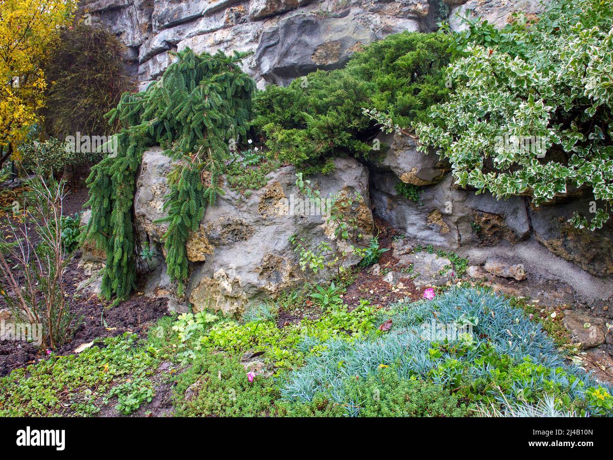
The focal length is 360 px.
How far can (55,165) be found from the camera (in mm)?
8790

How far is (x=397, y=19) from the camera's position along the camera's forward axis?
7628 millimetres

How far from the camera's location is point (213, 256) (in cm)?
492

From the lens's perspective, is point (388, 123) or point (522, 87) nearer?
point (522, 87)

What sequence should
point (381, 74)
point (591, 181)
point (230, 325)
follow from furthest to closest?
point (381, 74) → point (230, 325) → point (591, 181)

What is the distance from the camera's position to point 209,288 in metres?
4.87

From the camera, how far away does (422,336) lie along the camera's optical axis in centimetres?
336

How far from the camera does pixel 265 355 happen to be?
3746mm

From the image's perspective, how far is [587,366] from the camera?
343 cm

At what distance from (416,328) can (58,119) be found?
9785 mm

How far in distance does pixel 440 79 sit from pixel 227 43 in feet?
22.2

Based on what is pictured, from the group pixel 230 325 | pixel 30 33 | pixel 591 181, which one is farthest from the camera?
pixel 30 33

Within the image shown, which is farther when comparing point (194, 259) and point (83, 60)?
point (83, 60)

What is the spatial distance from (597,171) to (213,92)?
4.72 meters

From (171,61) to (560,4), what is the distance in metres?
9.32

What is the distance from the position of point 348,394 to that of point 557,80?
3.49 m

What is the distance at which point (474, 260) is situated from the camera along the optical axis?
489 cm

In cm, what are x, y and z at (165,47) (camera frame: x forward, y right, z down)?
(1054, -416, -537)

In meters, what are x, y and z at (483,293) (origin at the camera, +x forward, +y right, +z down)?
(3.95, 1.95, 0.70)

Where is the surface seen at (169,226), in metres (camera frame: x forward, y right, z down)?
(4.69, -1.80, -0.05)

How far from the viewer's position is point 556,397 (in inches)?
101

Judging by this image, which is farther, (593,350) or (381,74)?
(381,74)

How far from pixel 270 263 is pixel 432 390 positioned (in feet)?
8.79
